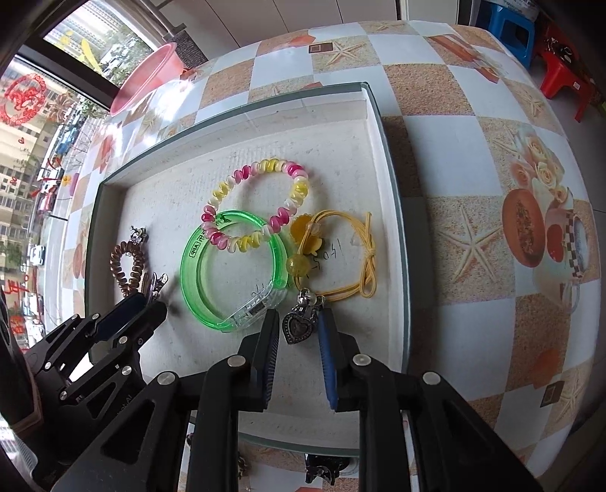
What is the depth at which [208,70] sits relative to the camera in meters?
0.213

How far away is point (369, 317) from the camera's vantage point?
0.403 ft

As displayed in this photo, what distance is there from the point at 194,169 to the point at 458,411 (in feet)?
0.750

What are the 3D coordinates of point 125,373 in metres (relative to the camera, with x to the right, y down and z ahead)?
(-0.094, 0.063, 0.090)

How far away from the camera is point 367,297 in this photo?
11.6cm

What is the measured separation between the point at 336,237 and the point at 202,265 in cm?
9.6

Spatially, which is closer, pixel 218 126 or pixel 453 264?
pixel 453 264

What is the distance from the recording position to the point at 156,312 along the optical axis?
5.74 inches

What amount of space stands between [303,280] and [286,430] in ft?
0.310

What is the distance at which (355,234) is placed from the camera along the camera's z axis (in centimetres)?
13.1

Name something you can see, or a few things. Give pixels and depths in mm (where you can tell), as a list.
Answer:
- green bangle (189, 273)
- yellow hair tie (367, 265)
- checked starfish cloth (472, 151): 113 mm
- dark heart pendant (299, 328): 126 mm

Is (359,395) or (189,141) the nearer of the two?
(359,395)

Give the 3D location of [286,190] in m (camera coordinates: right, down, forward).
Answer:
(-0.007, -0.045, 0.148)

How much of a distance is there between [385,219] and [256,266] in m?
0.084

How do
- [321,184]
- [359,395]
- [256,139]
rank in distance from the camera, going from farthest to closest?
[256,139] > [321,184] > [359,395]

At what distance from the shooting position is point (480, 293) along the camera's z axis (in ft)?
0.349

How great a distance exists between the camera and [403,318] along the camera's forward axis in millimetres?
95

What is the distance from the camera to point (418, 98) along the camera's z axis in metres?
0.129
